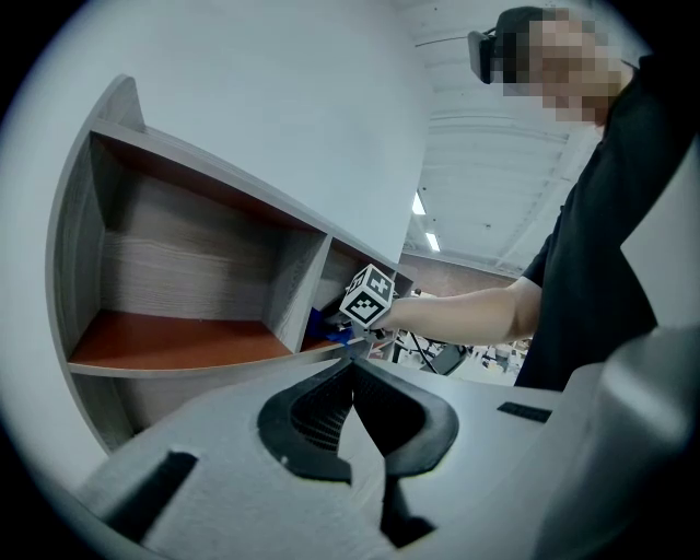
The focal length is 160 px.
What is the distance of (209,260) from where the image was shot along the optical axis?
0.231 meters

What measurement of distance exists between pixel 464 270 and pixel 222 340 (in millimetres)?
5917

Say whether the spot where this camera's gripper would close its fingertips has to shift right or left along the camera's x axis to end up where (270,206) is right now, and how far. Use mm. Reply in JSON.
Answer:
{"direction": "left", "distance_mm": 102}

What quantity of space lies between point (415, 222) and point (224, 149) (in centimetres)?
420.9

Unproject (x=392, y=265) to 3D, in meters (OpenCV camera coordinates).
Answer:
(0.124, -0.037, 0.484)

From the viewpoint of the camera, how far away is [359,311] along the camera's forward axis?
11.24 inches

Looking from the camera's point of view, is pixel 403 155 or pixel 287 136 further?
pixel 403 155

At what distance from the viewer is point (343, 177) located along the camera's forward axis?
0.418 metres

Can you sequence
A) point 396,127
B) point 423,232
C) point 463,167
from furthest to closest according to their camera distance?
1. point 423,232
2. point 463,167
3. point 396,127

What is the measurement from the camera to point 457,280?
4723 millimetres

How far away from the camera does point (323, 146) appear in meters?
0.337

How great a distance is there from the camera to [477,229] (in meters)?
2.980

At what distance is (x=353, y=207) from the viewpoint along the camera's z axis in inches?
18.92

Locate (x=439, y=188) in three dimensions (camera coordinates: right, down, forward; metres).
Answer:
(1.474, -1.481, 2.360)

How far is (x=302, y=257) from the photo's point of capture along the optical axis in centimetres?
27.7

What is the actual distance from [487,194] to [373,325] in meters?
2.989

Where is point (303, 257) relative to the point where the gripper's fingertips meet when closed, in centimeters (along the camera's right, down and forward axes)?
(-8.8, -8.8, 16.5)

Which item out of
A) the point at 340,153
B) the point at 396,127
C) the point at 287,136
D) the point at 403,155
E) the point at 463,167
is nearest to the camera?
the point at 287,136

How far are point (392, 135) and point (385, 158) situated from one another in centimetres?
13.3

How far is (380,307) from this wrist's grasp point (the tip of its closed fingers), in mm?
173

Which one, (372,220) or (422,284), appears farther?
(422,284)

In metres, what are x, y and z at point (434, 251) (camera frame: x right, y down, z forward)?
(2.701, -0.851, 4.920)

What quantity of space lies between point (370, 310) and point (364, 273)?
6.6 cm

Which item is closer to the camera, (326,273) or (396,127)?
(326,273)

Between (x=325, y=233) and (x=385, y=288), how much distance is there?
142 millimetres

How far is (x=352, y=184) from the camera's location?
45.3cm

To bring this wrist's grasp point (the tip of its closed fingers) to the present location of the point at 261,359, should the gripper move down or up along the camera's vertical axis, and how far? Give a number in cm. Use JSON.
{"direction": "down", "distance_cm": 6.8}
